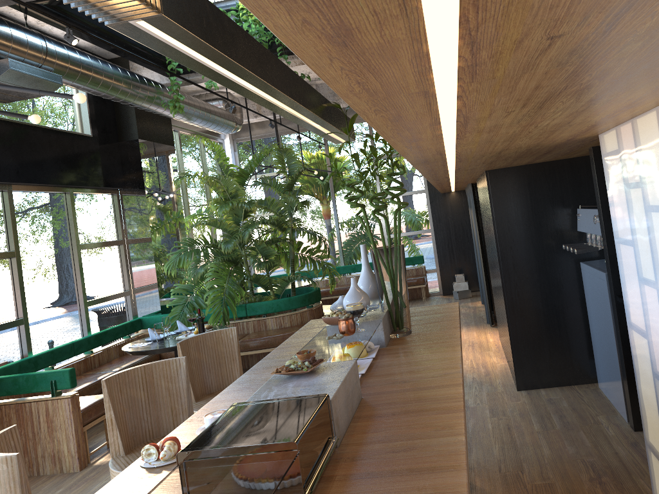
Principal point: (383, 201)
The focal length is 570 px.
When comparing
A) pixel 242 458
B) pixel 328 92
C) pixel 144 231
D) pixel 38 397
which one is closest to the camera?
pixel 242 458

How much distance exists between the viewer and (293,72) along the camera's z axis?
2.59 metres

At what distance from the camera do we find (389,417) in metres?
1.99

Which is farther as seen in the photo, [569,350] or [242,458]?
[569,350]

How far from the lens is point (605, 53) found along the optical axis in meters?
1.22

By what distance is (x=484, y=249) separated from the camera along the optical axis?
840 centimetres

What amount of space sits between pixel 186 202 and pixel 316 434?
8918mm

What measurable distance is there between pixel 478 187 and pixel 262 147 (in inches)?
251

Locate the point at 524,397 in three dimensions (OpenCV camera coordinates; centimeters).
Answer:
(123, 172, 501)

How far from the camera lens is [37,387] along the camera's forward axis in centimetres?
482

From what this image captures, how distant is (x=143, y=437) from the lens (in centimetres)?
309

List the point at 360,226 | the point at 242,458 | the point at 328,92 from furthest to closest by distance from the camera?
the point at 360,226, the point at 328,92, the point at 242,458

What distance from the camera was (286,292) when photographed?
8708 millimetres

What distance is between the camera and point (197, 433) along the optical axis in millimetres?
2058

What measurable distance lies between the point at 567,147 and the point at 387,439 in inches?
102

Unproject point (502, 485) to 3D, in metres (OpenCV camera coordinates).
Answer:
(0.73, 1.75, 3.51)

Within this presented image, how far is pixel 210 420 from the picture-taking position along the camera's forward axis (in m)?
2.05

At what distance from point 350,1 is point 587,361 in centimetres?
506

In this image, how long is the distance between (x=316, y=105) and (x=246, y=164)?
31.2ft

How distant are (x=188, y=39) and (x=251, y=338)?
6000mm

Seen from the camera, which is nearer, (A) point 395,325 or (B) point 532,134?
(B) point 532,134

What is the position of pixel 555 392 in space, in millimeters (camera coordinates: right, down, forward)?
(1512, 1678, 5024)

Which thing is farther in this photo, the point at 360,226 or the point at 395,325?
the point at 360,226
